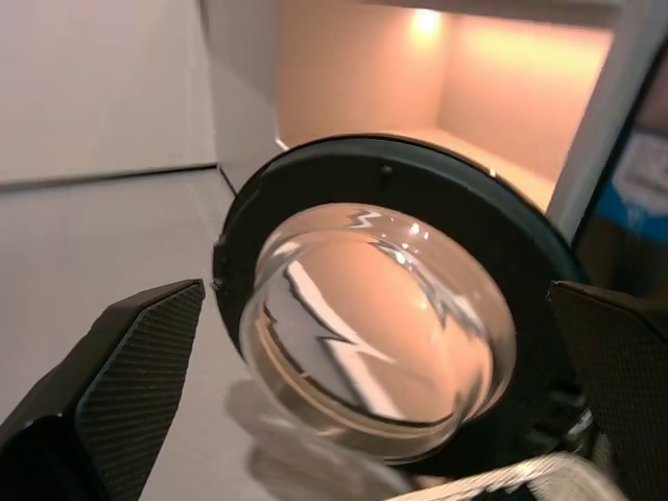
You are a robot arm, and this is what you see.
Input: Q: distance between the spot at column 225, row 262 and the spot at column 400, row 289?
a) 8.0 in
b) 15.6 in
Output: a) 8.0 in
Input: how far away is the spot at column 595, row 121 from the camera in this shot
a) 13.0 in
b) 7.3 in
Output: a) 13.0 in
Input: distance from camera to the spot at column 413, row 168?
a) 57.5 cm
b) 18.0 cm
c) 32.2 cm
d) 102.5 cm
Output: c) 32.2 cm
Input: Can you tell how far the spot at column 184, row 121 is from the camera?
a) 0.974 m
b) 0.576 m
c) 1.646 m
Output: c) 1.646 m
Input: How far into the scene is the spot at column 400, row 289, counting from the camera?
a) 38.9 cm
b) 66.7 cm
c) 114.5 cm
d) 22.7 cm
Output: a) 38.9 cm
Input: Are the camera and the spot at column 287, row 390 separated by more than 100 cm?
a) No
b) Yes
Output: a) No
